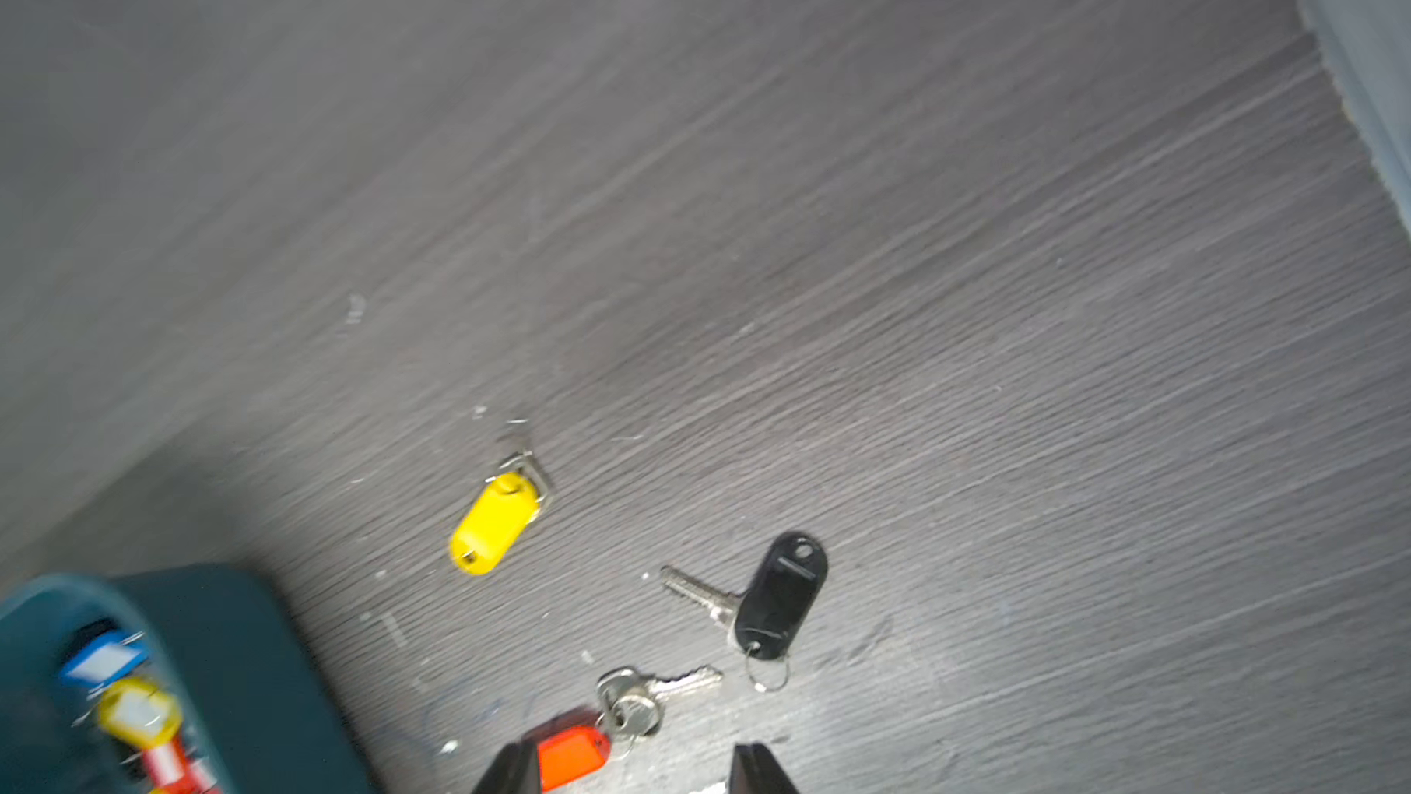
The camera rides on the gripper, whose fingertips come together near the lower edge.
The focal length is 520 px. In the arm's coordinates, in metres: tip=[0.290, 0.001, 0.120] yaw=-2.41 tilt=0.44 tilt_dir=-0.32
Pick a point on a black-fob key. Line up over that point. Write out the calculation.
Black-fob key: pixel (777, 599)
Going straight down, the gripper lands at: (723, 576)
Error right in the image ≈ 0.022 m
Error up in the image ≈ -0.006 m
Image right, in the arm's axes = (cos(yaw), sin(yaw)) = (cos(-2.41), sin(-2.41)) = (-0.744, -0.668)
Image up, in the arm's axes = (-sin(yaw), cos(yaw)) = (0.668, -0.744)
Move = error right × image right + error up × image up = 0.022 × (-0.744, -0.668) + (-0.006) × (0.668, -0.744) = (-0.020, -0.010) m
New position = tip + move = (0.290, 0.001) + (-0.020, -0.010) = (0.270, -0.009) m
Distance to move = √((-0.020)² + (-0.010)²) = 0.022 m
Lined up before the move (within 0.02 m)? 0.022 ≥ 0.02, so no
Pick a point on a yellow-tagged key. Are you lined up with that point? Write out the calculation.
Yellow-tagged key: pixel (517, 493)
Going straight down, the gripper lands at: (723, 576)
Error right in the image ≈ -0.085 m
Error up in the image ≈ 0.031 m
Image right, in the arm's axes = (cos(yaw), sin(yaw)) = (cos(-2.41), sin(-2.41)) = (-0.744, -0.668)
Image up, in the arm's axes = (-sin(yaw), cos(yaw)) = (0.668, -0.744)
Move = error right × image right + error up × image up = -0.085 × (-0.744, -0.668) + 0.031 × (0.668, -0.744) = (0.084, 0.034) m
New position = tip + move = (0.290, 0.001) + (0.084, 0.034) = (0.374, 0.035) m
Distance to move = √(0.084² + 0.034²) = 0.091 m
Lined up (within 0.02 m)? 0.091 ≥ 0.02, so no
